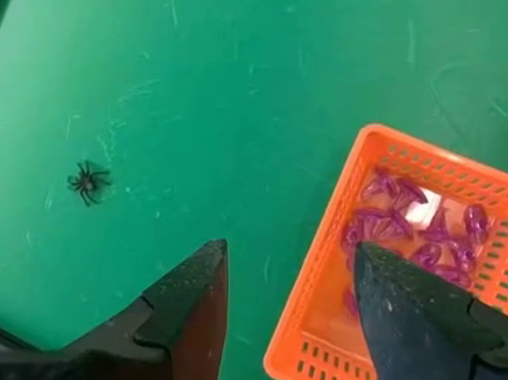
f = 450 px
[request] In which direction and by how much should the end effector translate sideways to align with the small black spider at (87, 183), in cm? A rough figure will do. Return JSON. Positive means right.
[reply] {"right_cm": -13}
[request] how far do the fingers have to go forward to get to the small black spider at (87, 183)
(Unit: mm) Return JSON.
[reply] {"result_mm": 218}
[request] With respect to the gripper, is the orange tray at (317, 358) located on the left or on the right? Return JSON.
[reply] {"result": "right"}
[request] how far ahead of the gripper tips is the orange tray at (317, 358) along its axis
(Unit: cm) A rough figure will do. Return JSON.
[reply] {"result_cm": 13}
